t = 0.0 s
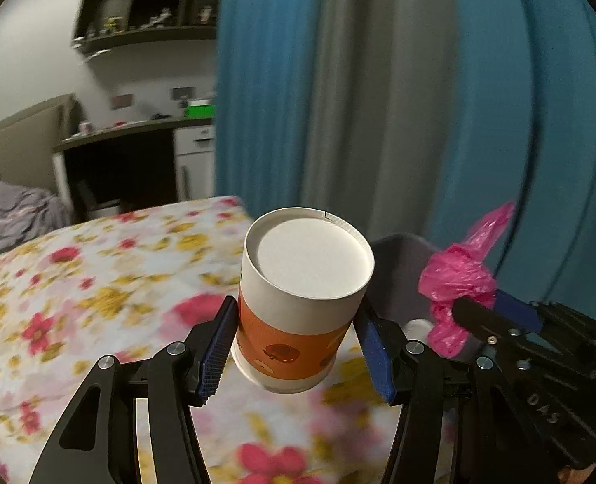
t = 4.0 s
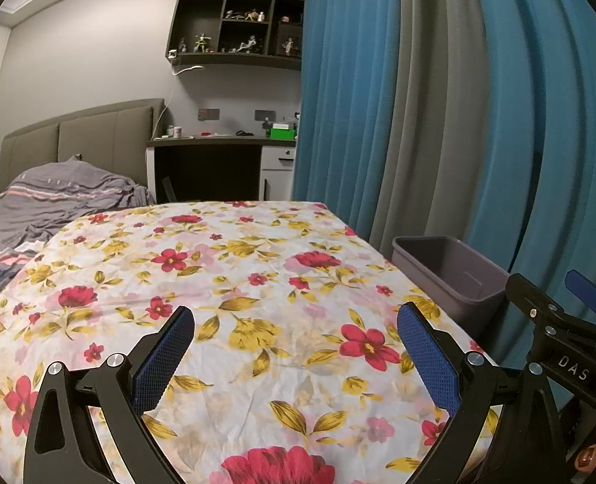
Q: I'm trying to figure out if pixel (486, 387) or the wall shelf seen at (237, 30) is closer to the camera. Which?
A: Pixel (486, 387)
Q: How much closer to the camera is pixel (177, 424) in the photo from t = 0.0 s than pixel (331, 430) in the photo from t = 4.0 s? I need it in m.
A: 0.131 meters
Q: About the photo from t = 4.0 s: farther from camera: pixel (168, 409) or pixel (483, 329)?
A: Pixel (483, 329)
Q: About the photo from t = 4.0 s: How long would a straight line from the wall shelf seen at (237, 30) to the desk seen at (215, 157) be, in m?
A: About 1.012 meters
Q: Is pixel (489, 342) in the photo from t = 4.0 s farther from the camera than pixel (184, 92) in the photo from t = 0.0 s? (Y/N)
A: N
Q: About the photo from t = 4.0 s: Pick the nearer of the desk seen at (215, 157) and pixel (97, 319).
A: Pixel (97, 319)
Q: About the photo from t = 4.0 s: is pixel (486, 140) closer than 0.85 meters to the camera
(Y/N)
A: Y
